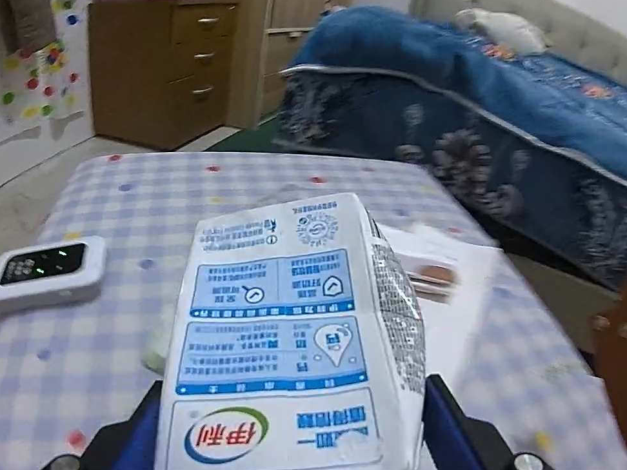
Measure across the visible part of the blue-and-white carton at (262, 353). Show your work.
Actual size ≈ 7.5 cm
Opposite edges: (166, 348), (426, 364)
Size in pixels = √((426 − 166)² + (364 − 348)²) = 260 px
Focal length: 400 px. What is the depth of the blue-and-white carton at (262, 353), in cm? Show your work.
Depth = focal length × actual size / size in pixels = 400 × 7.5 / 260 = 11.5 cm
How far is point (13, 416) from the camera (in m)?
0.176
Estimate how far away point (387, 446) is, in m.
0.084
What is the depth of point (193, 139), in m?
1.509
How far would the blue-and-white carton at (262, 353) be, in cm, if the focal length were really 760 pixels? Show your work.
Depth = focal length × actual size / size in pixels = 760 × 7.5 / 260 = 21.9 cm
